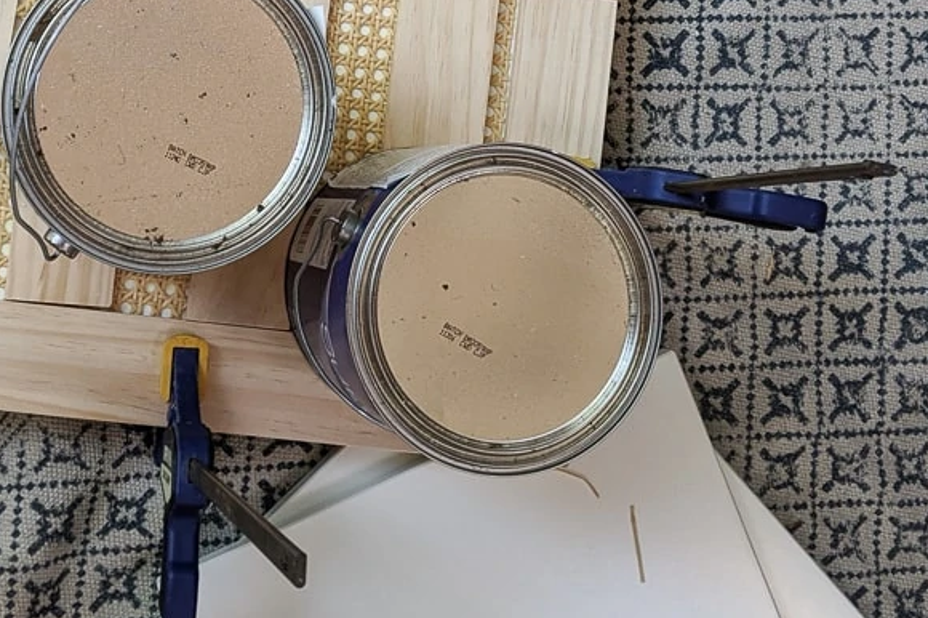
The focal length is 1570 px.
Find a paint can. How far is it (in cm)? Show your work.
Location: (479, 301)
Endpoints: (293, 240), (652, 359)
Apparent span = sqrt((652 - 293)**2 + (359 - 240)**2) = 378 px
Real span ~ 18.4 cm
Distance from the camera = focal length * real span / apparent span = 1570 * 18.4 / 378 = 76.4 cm
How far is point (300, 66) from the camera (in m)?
0.807
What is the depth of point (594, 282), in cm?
77.0
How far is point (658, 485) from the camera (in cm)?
96.4
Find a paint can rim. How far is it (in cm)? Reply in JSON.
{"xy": [196, 245], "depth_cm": 80.4}
